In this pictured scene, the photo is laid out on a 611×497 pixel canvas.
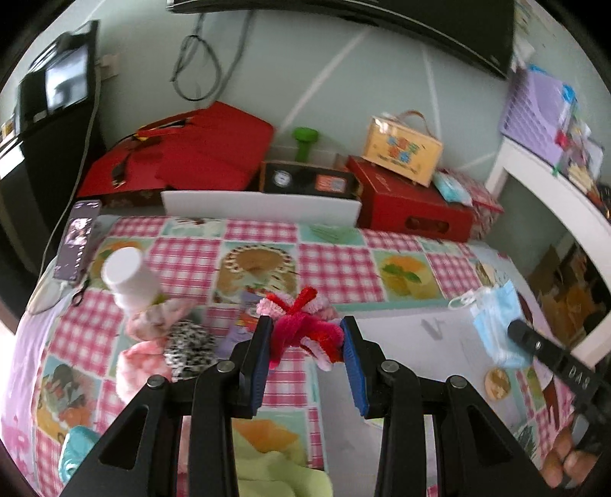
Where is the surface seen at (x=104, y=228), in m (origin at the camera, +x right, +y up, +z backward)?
(-0.401, 0.069, -0.338)

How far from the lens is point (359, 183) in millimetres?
451

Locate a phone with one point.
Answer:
(76, 244)

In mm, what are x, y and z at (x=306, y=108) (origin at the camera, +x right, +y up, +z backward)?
(4, 440, -566)

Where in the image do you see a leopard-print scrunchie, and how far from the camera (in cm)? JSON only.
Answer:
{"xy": [187, 344], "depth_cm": 19.9}

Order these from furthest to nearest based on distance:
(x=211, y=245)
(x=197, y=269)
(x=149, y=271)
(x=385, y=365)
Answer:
1. (x=211, y=245)
2. (x=197, y=269)
3. (x=149, y=271)
4. (x=385, y=365)

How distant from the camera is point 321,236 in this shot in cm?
40.0

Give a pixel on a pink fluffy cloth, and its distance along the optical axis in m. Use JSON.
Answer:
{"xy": [141, 355], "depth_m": 0.193}

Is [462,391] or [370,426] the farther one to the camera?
[370,426]

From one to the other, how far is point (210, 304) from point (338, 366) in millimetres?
175

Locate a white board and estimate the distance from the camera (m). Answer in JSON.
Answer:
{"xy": [259, 206], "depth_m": 0.435}

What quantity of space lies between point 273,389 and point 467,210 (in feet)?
2.105

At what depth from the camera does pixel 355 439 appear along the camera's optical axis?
0.184 metres

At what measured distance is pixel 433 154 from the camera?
0.481 metres

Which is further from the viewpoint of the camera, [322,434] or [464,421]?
[322,434]

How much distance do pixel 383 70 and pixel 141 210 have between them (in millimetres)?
790

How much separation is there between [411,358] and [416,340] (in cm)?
2.9

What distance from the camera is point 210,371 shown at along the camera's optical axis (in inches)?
2.85

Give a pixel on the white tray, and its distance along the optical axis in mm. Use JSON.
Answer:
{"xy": [412, 344], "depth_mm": 273}

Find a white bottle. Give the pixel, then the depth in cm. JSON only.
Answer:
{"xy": [129, 275], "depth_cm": 17.6}

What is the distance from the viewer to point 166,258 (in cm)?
31.9

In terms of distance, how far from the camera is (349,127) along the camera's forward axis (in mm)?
605

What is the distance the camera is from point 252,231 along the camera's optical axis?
38.4 cm
